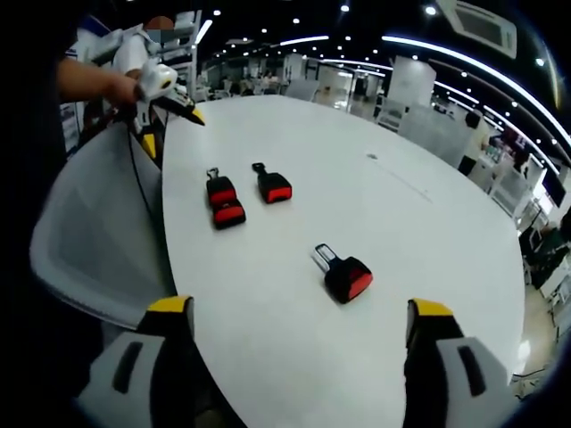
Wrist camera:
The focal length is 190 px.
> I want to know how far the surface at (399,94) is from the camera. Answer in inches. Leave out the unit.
136.0
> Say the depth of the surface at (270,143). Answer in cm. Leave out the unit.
56.5
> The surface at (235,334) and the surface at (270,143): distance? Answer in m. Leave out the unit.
0.538
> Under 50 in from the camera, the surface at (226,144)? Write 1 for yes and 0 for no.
1
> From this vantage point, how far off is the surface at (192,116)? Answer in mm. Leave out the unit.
290
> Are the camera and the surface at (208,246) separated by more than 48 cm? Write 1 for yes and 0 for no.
0
